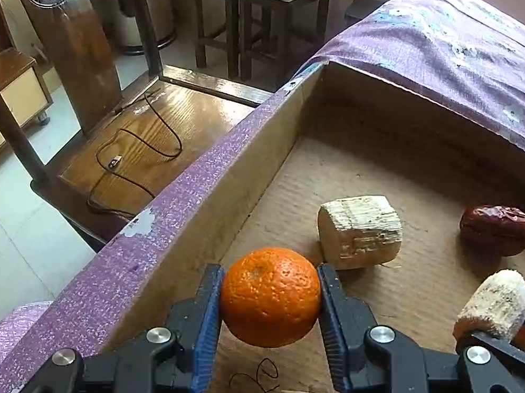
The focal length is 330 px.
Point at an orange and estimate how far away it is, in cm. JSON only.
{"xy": [270, 297], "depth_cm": 9.7}
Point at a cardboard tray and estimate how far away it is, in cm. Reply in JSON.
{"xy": [187, 234], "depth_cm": 12.4}
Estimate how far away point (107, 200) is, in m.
0.494
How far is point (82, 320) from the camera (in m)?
0.134
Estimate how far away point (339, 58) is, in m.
0.273
